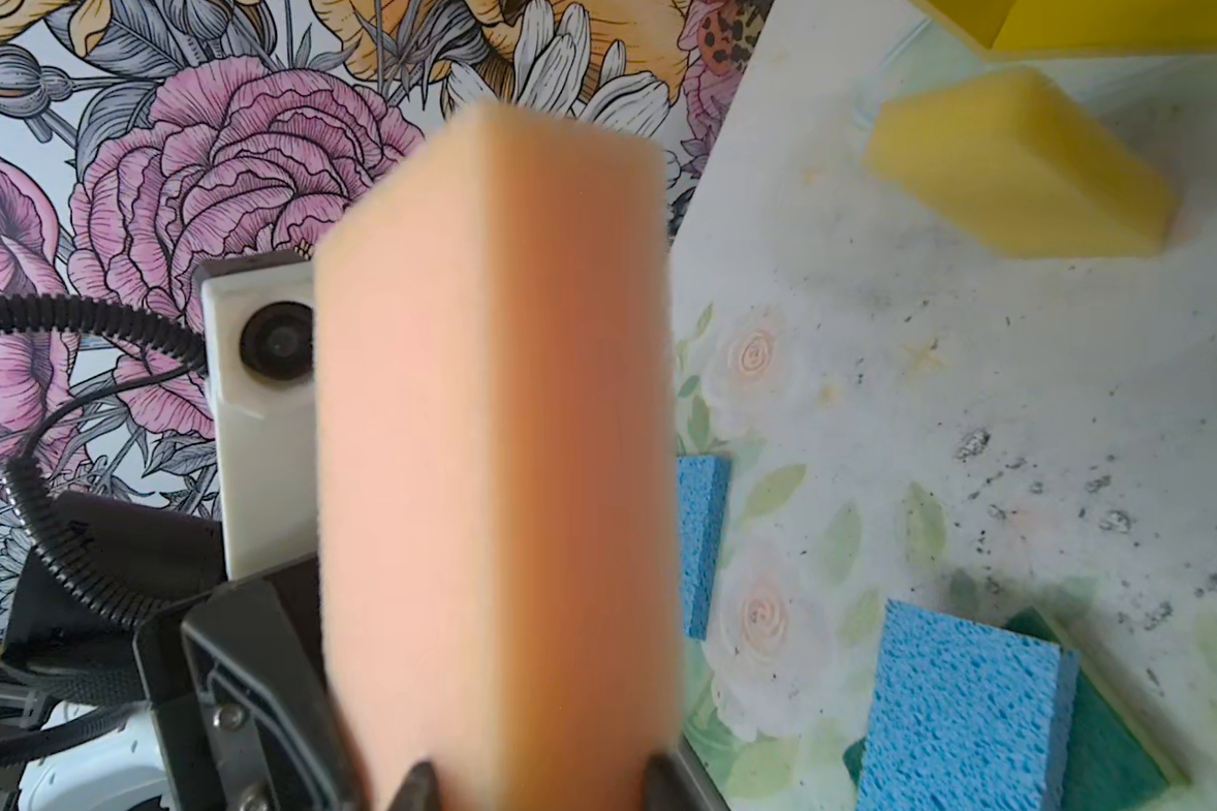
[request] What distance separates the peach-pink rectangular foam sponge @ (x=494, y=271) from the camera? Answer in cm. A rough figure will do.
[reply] 9
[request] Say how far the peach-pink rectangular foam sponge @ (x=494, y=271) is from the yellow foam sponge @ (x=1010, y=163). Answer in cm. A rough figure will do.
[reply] 26
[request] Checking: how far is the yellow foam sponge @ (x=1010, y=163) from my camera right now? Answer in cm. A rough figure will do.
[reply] 26
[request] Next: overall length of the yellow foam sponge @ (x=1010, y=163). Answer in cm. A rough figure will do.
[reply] 12
